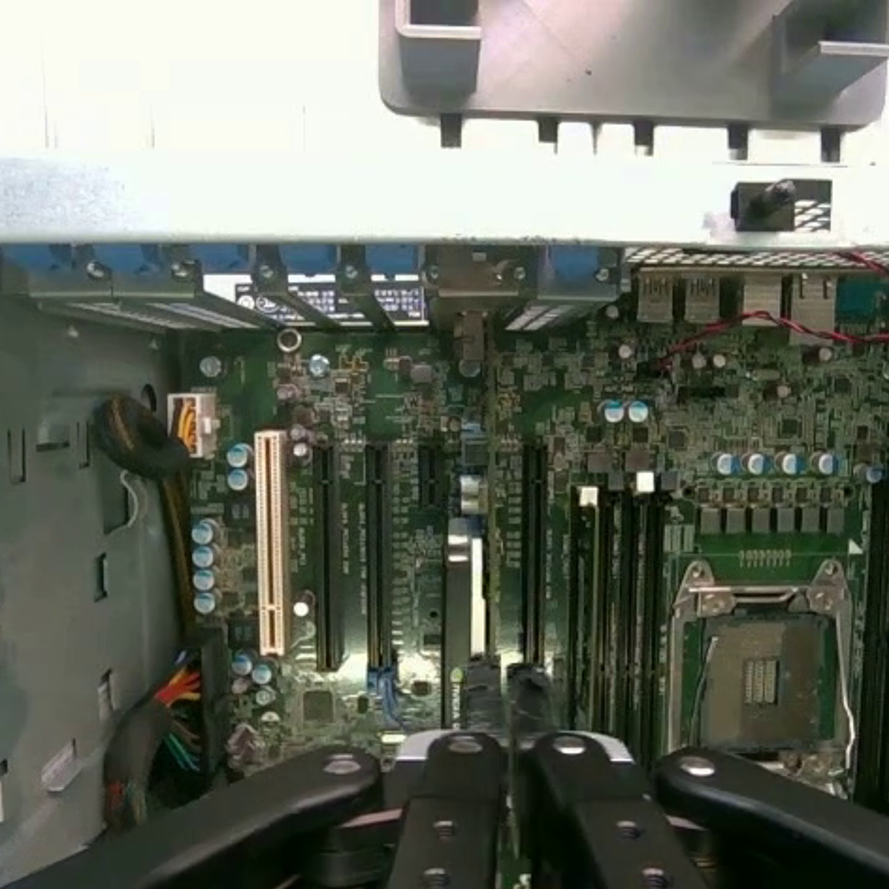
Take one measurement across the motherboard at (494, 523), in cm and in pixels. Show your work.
Real size ~ 27.4 cm
Opposite edges: (193, 518), (871, 530)
Apparent size = sqrt((871 - 193)**2 + (530 - 518)**2) = 678 px
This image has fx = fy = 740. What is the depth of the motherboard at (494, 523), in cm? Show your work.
Distance from the camera = focal length * real size / apparent size = 740 * 27.4 / 678 = 29.9 cm
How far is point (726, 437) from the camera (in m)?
0.30
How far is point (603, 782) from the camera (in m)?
0.10
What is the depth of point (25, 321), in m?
0.19
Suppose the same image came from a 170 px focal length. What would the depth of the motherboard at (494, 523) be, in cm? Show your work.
Distance from the camera = focal length * real size / apparent size = 170 * 27.4 / 678 = 6.9 cm
